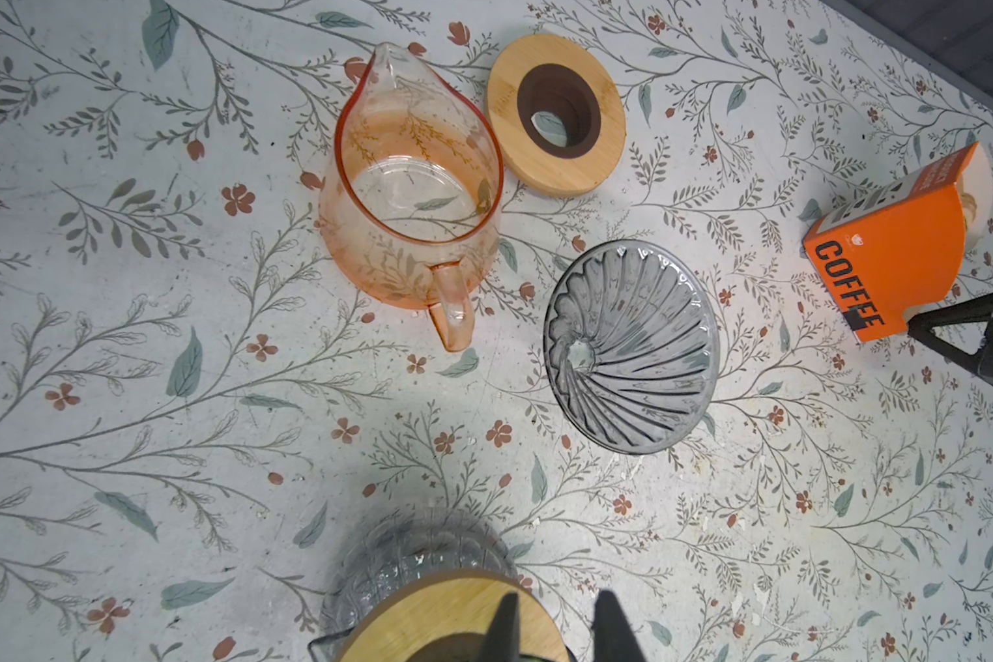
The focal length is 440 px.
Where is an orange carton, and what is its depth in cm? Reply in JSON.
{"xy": [888, 246], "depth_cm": 35.0}
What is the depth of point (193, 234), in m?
0.241
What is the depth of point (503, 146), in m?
0.281
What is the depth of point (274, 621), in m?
0.243
